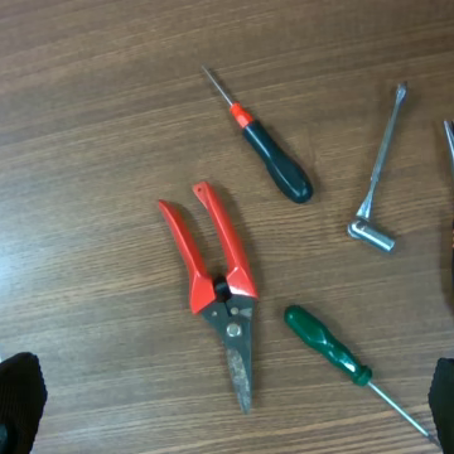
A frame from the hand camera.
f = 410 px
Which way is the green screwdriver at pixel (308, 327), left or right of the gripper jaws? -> right
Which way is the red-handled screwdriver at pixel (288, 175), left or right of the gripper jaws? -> right
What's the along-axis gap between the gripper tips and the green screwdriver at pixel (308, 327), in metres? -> 0.161m
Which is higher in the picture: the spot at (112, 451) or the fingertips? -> the fingertips
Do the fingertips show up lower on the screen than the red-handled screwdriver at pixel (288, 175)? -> yes
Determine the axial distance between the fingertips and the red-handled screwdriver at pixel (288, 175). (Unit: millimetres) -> 226mm
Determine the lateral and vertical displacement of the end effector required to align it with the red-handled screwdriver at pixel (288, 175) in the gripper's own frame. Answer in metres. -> right 0.038m; down 0.023m
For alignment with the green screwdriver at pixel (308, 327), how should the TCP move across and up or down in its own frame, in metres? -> right 0.050m; down 0.113m
